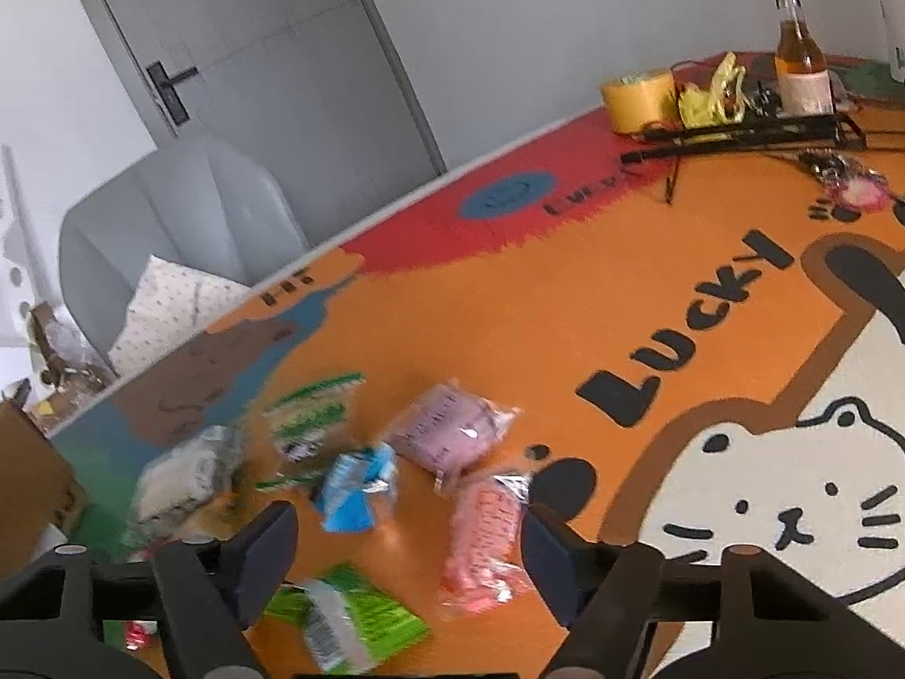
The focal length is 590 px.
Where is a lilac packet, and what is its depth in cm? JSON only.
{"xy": [447, 432], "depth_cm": 25.5}
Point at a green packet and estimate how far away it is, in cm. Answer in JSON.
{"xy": [355, 619], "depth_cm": 19.8}
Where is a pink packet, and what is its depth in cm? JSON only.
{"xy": [483, 541], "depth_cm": 20.4}
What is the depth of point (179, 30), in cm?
153.3
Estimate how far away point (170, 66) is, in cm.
157.4
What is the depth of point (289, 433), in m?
0.30
